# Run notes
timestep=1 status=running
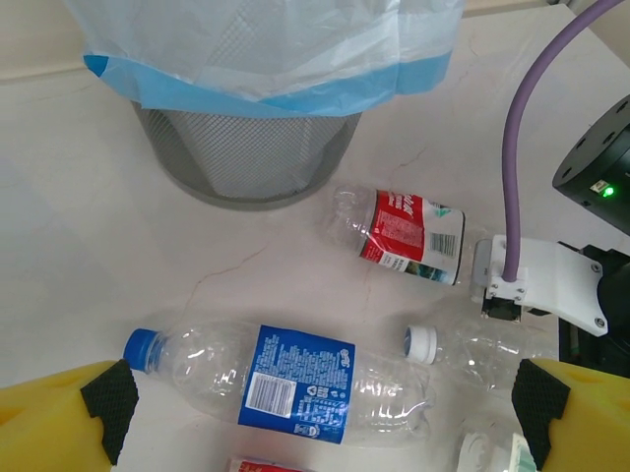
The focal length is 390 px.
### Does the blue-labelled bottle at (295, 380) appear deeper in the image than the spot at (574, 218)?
No

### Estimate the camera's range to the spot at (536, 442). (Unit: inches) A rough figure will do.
3 inches

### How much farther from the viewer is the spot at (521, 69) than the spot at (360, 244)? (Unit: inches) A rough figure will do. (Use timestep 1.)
8 inches

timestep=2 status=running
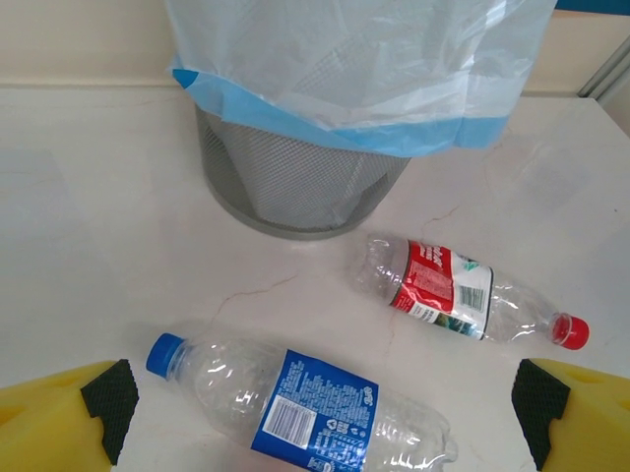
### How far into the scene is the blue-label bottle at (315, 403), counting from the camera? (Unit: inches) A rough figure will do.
11 inches

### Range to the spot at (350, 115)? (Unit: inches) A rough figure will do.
9 inches

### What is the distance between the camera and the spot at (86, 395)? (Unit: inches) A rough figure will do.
3 inches

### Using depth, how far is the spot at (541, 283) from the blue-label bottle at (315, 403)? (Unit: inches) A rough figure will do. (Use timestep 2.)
12 inches

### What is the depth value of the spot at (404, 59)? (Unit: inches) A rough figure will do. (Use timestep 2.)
9 inches

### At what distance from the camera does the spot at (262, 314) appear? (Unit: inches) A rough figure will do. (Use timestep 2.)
14 inches

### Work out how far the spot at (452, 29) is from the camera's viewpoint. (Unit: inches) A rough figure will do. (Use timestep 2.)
8 inches

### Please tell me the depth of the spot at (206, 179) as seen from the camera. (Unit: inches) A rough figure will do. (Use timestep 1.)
14 inches

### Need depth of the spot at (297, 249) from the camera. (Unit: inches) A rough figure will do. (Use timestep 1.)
15 inches

